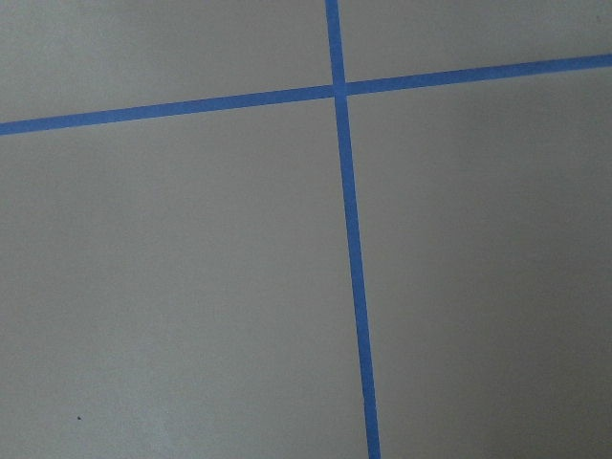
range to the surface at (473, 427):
36.9 centimetres
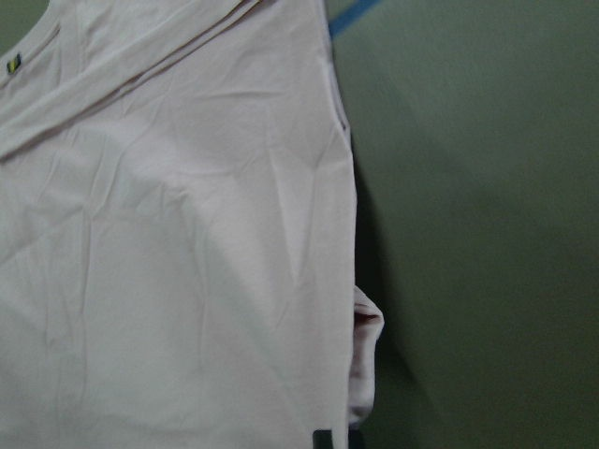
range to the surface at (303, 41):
25.6 centimetres
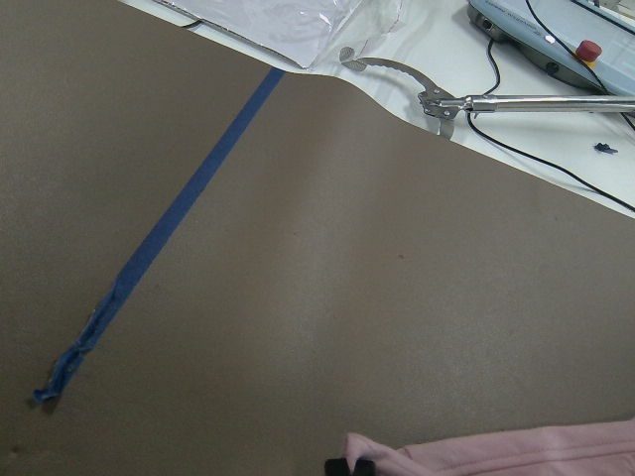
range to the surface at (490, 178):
31.8 centimetres
